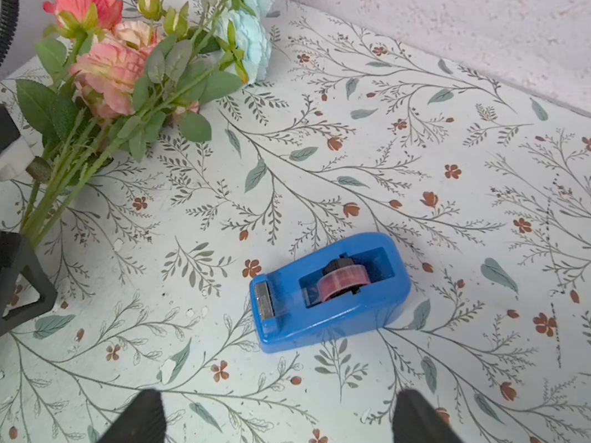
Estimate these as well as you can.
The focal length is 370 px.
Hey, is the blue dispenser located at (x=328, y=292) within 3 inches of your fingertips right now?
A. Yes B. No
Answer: B
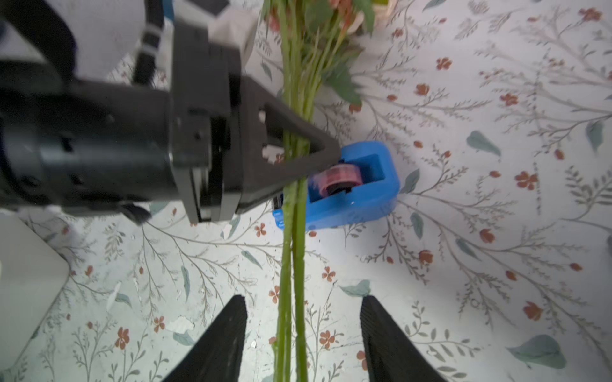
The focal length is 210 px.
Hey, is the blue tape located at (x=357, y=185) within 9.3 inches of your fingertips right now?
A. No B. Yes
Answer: B
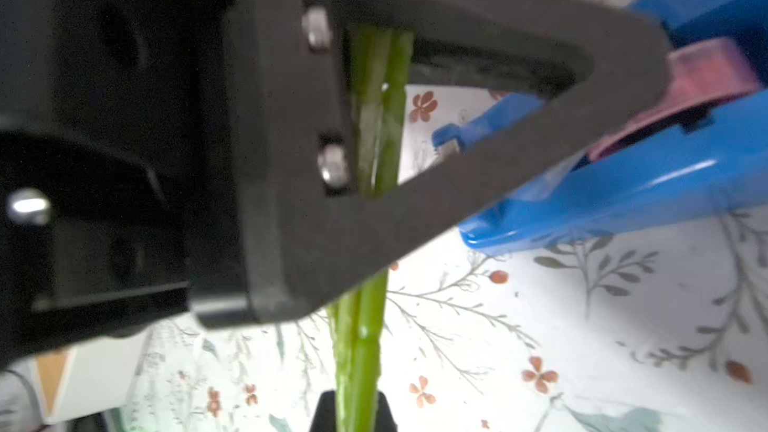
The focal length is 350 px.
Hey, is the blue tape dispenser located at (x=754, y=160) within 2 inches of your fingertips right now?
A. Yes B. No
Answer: B
